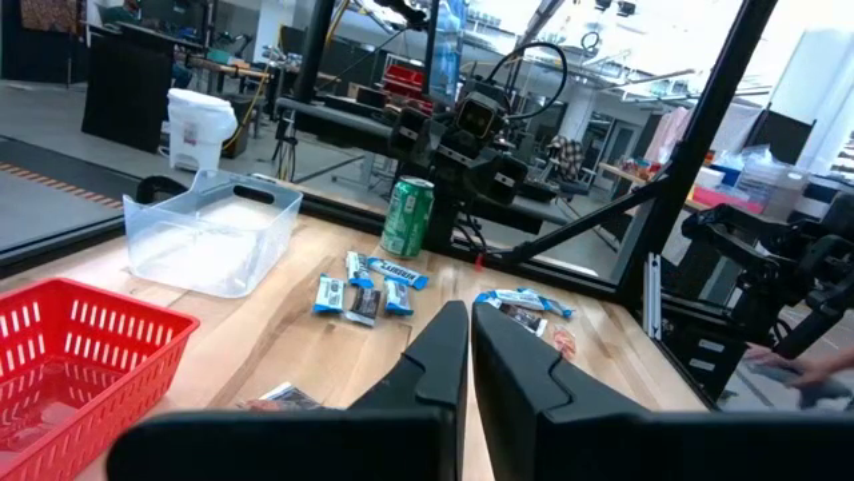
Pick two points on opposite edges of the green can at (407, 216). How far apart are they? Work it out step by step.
Physical size ≈ 6.1 cm
Edge pixels: (388, 212), (427, 222)
Apparent size = sqrt((427 - 388)^2 + (222 - 212)^2) = 40 px
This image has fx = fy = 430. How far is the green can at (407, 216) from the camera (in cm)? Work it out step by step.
Distance = focal length * physical size / apparent size = 430 * 6.1 / 40 = 65.6 cm
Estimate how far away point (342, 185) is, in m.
4.05
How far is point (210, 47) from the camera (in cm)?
396.5
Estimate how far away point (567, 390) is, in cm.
6.3
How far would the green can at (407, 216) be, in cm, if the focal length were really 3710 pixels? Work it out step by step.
Distance = focal length * physical size / apparent size = 3710 * 6.1 / 40 = 565.8 cm
